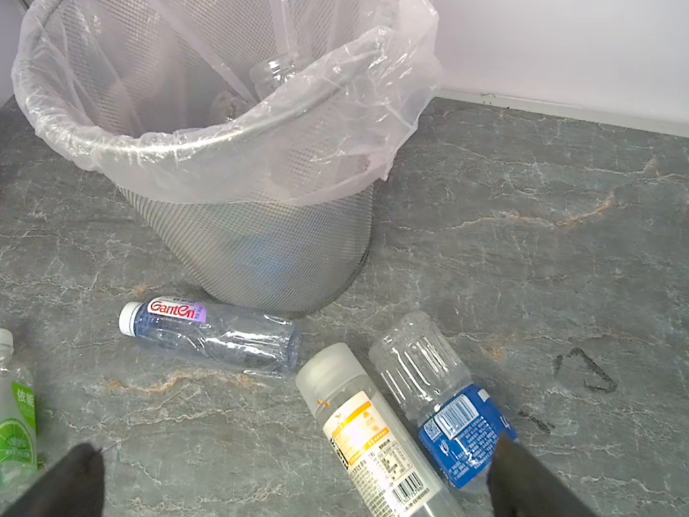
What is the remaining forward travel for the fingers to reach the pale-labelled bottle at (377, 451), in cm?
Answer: 16.9 cm along the approach axis.
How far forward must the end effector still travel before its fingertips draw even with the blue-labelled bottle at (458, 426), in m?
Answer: Roughly 0.175 m ahead of the tips.
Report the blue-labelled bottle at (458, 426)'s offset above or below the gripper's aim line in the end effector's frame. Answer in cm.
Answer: You'd move 20.5 cm down.
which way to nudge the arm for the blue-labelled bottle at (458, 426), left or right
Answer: Right!
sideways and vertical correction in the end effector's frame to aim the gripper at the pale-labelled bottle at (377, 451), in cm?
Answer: Go 6.5 cm right and 22.3 cm down.
